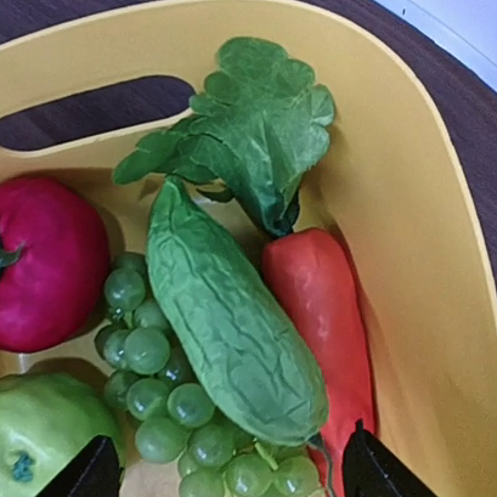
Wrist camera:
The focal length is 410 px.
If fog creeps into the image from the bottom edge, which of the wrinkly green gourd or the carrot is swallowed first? the wrinkly green gourd
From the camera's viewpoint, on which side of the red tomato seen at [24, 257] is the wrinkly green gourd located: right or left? right
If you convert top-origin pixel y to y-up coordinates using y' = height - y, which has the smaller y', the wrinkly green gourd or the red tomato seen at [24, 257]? the wrinkly green gourd
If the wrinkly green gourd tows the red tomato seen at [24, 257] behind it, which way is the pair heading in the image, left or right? right
